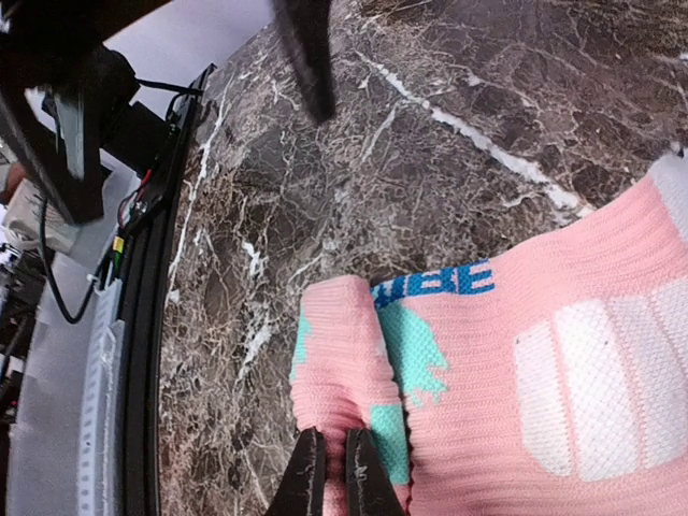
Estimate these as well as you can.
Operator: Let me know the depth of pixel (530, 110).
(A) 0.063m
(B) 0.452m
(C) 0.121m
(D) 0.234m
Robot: (C) 0.121m
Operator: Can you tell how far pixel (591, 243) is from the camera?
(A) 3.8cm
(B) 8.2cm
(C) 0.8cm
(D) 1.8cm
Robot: (B) 8.2cm
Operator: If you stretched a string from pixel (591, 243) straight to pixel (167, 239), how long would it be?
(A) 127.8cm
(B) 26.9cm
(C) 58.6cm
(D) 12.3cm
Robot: (B) 26.9cm
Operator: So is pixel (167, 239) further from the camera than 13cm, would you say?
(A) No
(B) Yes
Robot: (B) Yes
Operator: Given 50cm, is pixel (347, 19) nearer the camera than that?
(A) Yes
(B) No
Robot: (A) Yes
